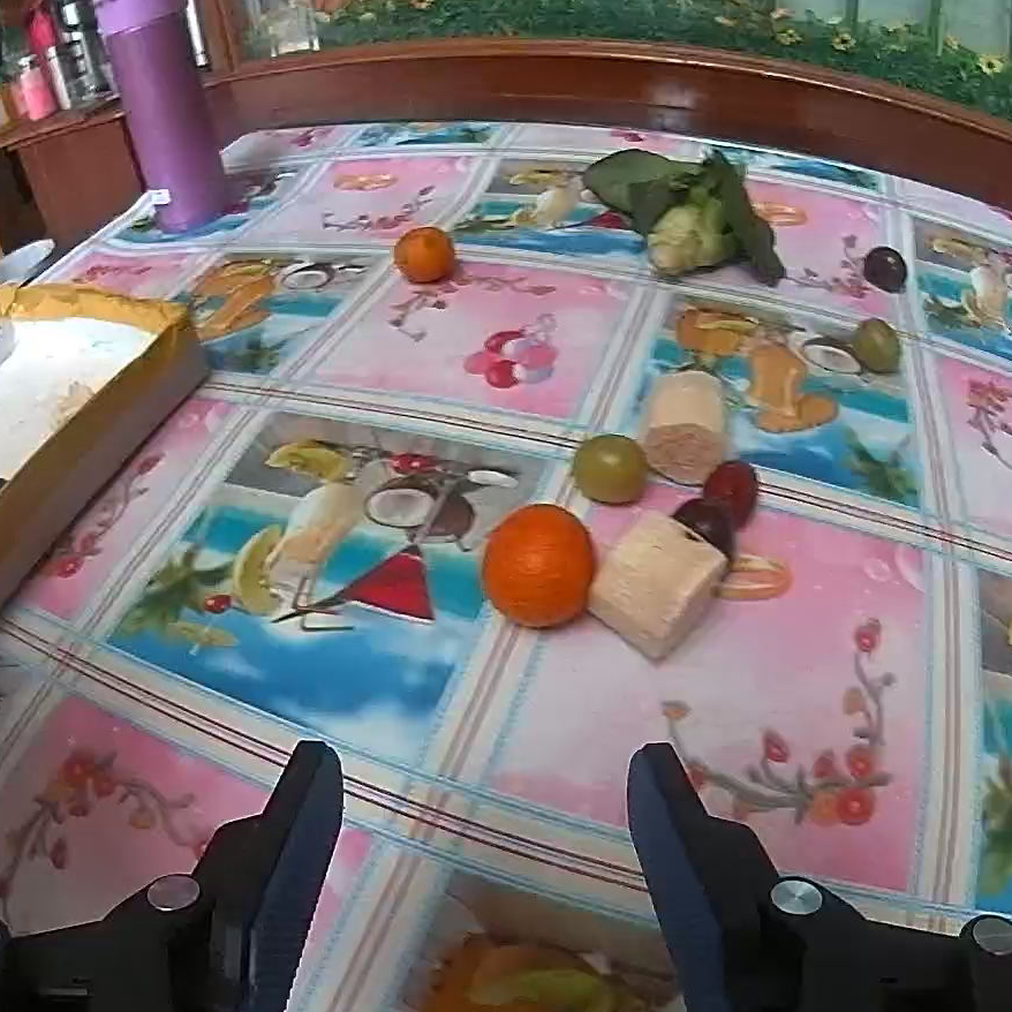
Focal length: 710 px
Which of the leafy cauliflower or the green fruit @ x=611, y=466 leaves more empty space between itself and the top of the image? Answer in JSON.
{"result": "the green fruit"}
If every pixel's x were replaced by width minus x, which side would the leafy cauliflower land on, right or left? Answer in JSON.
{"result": "left"}
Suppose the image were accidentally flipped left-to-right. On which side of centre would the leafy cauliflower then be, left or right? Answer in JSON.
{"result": "left"}
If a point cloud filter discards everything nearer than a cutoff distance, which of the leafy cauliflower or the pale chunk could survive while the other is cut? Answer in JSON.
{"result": "the leafy cauliflower"}
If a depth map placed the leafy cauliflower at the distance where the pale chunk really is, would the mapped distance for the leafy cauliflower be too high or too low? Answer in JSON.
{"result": "too low"}
